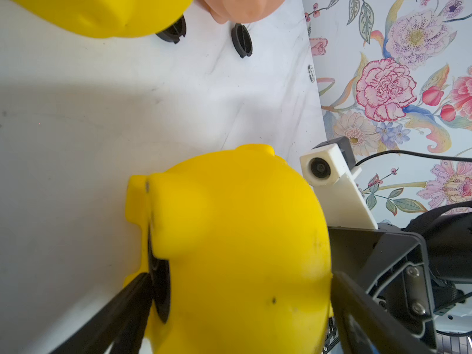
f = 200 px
### What distance along the pointing axis separates the jaws from the peach-pink piggy bank located at 241,11?
Looks like 5.4 inches.

### End effector frame, image vertical: up or down toward the peach-pink piggy bank located at 241,11?
Up from the camera's view.

